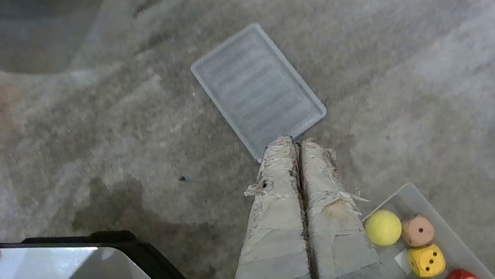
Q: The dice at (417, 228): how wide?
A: approximately 0.054 m
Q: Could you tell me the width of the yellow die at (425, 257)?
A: approximately 0.056 m
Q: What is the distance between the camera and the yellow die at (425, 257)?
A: approximately 0.526 m
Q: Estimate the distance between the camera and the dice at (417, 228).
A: approximately 0.535 m
